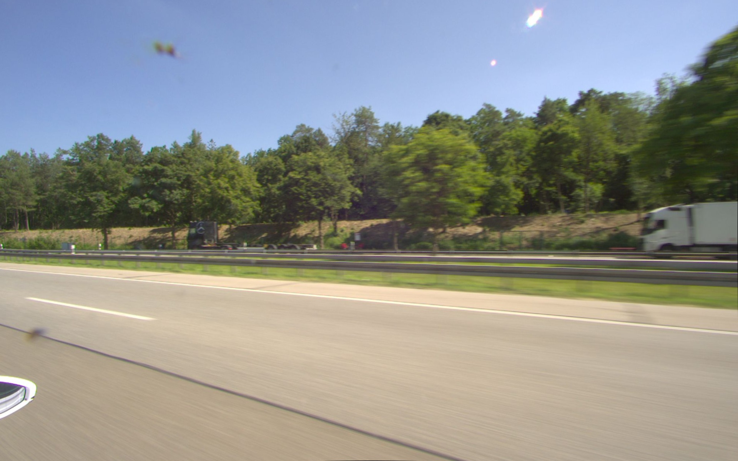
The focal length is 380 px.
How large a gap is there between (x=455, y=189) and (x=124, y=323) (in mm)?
21113

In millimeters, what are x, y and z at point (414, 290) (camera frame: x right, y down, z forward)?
(1350, 1515, 11246)

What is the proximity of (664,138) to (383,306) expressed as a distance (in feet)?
45.0

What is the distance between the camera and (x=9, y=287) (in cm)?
1200

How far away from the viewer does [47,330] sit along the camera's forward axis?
6.41 m

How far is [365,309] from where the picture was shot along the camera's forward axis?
8.20 metres

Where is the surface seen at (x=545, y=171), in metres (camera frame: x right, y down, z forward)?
(26.21, -9.38, 56.18)

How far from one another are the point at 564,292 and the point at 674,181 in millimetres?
9912

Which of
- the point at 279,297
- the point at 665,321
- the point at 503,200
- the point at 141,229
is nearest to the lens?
the point at 665,321

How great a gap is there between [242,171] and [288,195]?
8.89 meters

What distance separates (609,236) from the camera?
135 ft

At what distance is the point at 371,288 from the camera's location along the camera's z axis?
465 inches

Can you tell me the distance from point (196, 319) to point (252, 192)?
147ft

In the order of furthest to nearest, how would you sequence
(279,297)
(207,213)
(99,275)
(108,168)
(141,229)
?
(141,229) > (108,168) > (207,213) > (99,275) > (279,297)

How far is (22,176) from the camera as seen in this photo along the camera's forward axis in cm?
6816

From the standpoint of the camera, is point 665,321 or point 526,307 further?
point 526,307

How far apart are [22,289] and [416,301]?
12.1m

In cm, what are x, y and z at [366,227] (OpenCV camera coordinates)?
(-51, -145, 5448)

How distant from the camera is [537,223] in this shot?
4666 centimetres

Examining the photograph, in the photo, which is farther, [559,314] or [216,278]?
[216,278]

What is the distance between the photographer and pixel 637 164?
16568 mm

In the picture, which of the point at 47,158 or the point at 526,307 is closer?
the point at 526,307

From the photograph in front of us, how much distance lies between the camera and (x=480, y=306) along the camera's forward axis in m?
8.57
